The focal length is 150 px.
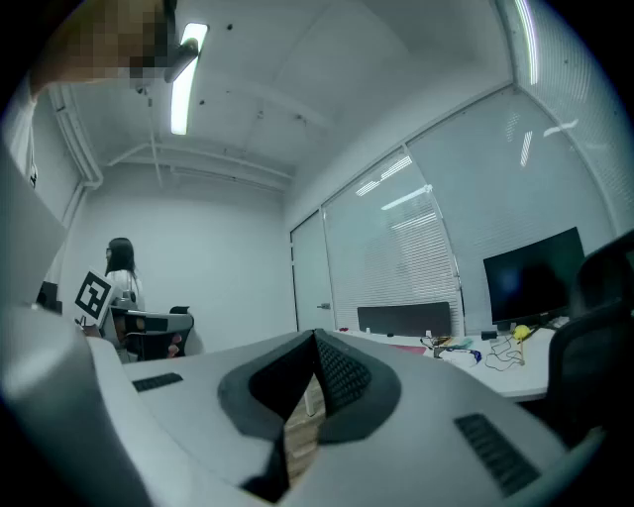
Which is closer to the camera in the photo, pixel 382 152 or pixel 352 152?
pixel 382 152

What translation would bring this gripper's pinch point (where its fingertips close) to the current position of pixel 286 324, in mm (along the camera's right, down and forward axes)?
(-477, 1059, 2166)

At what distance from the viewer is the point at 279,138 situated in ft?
6.559

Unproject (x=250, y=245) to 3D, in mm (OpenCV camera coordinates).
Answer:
(-1072, -170, 2287)

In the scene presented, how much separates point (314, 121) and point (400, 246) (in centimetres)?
213.2

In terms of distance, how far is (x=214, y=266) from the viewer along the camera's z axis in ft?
6.264

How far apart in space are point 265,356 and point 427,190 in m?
1.341

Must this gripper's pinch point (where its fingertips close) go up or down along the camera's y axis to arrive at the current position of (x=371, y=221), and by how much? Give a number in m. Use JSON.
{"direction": "up", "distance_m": 0.378}

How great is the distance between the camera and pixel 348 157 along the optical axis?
160.9 centimetres

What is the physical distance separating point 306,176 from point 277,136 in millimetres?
812

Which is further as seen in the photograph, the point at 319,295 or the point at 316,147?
the point at 316,147

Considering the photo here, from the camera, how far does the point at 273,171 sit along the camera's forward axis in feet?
7.849

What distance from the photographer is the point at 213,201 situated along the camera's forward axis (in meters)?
2.095

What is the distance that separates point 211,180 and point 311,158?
1.785 meters

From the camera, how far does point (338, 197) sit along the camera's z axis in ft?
5.700

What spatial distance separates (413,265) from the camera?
1.017 metres

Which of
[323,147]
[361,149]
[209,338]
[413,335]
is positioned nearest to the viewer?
[413,335]

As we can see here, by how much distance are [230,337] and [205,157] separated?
2863 millimetres

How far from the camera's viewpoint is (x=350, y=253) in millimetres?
1538

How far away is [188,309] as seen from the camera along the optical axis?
5.172 ft

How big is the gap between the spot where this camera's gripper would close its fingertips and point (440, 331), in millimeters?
1153

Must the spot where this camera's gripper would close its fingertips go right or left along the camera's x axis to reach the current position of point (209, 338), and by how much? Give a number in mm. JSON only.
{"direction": "left", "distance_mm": 1455}

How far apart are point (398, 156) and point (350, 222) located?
804 mm

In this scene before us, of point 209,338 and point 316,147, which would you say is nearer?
point 209,338

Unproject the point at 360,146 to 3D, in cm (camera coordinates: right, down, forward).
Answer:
(49.9, -126.4, 146.2)

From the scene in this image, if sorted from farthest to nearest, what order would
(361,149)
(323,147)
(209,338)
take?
(323,147)
(209,338)
(361,149)

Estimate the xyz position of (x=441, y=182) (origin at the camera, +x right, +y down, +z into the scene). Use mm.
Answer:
(912, -535, 844)
